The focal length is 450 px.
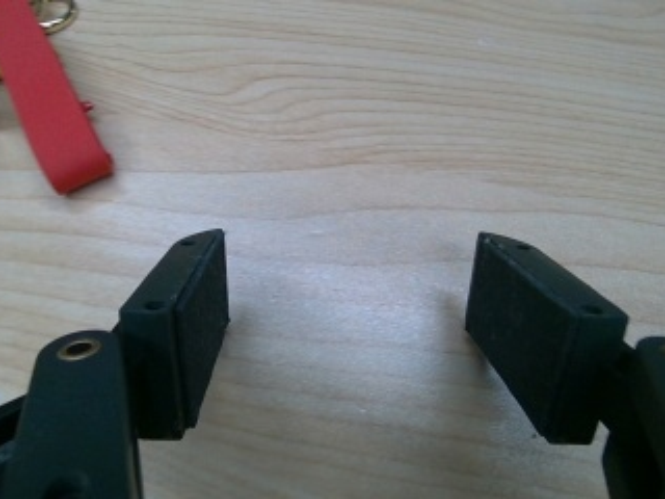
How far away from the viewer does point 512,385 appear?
0.269ft

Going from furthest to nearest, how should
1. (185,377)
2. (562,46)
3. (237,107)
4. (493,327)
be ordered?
(562,46), (237,107), (493,327), (185,377)

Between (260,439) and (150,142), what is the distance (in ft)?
0.300

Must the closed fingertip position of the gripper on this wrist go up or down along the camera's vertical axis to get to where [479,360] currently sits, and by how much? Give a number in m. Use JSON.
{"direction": "down", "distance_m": 0.020}

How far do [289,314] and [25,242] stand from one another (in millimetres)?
74

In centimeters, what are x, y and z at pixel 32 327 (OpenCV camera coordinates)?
(-7.3, 1.9, 10.6)

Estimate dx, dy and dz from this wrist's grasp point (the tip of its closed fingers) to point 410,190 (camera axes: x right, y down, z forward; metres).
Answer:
(0.019, -0.023, 0.018)

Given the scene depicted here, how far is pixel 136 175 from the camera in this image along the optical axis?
0.128 meters

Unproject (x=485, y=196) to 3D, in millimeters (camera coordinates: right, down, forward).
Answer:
(44, -15, 131)

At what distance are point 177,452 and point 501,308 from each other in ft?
0.241

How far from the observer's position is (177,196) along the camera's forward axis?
0.412 ft

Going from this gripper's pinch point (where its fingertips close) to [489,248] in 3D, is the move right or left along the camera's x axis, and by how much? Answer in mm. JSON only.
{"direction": "right", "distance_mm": 27}

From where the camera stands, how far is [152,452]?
9.5 cm

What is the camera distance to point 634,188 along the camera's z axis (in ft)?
0.445

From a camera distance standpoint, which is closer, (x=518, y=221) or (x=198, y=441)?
(x=198, y=441)

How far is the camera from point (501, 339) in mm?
85

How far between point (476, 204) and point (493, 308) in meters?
0.049

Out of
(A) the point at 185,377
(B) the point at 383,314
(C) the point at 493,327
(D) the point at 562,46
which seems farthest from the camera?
(D) the point at 562,46

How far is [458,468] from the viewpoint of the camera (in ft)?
0.320

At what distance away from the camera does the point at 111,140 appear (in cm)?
13.4

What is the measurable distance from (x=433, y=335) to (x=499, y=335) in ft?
0.088

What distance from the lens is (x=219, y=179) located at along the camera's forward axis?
0.422 ft

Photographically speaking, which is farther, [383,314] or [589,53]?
[589,53]

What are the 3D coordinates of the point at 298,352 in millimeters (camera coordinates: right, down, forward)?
(-8, 24, 107)

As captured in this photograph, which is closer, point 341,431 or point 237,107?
point 341,431

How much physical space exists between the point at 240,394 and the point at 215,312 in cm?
2.7

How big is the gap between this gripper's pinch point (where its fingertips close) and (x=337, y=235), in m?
0.014
